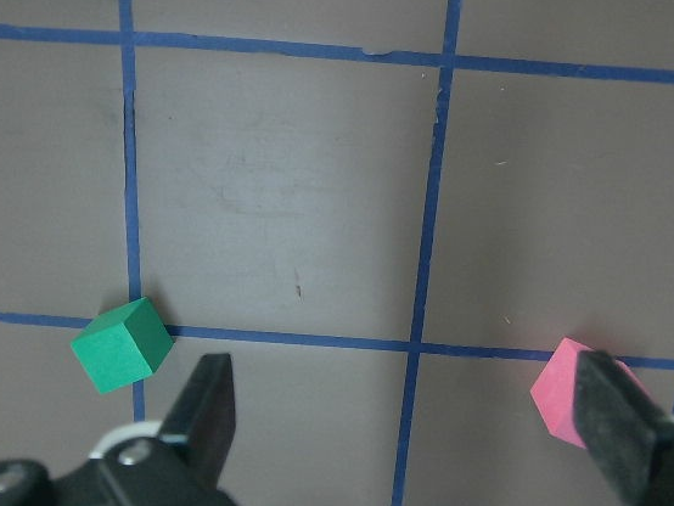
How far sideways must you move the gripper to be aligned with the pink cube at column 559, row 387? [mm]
Should be 139 mm to the right.
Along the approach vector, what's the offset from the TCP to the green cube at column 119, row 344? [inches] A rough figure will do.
Still 10 in.
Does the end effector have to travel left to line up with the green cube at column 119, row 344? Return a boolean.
true
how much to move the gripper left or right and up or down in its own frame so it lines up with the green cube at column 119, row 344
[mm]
The gripper should go 203 mm to the left and 109 mm down.
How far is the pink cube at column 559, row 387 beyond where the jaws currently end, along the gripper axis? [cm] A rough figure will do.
Looks like 27 cm.
